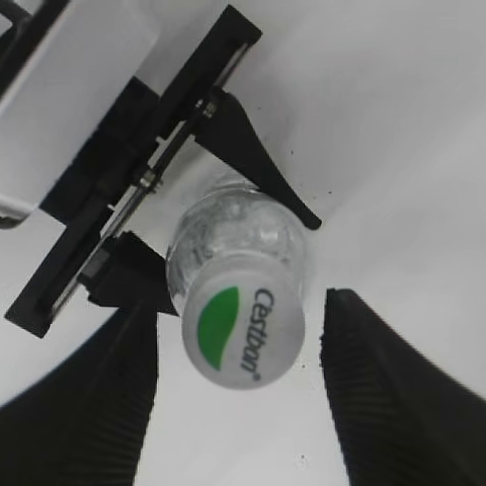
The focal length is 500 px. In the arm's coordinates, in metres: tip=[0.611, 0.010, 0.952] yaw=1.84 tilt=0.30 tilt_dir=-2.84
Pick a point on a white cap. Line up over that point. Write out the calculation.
White cap: at (243, 320)
Spot straight below the gripper: (242, 328)
Error right in the picture ≈ 0.001 m
Error up in the picture ≈ 0.002 m
Picture right, in the arm's axes = (cos(yaw), sin(yaw)) = (cos(1.84), sin(1.84)) = (-0.266, 0.964)
Picture up, in the arm's axes = (-sin(yaw), cos(yaw)) = (-0.964, -0.266)
Move = error right × picture right + error up × picture up = 0.001 × (-0.266, 0.964) + 0.002 × (-0.964, -0.266) = (-0.002, 0.000) m
Target = tip + move = (0.611, 0.010) + (-0.002, 0.000) = (0.609, 0.010) m
Length of the move = √((-0.002)² + 0.000²) = 0.002 m
Lined up before the move (within 0.02 m)? 0.002 < 0.02, so yes
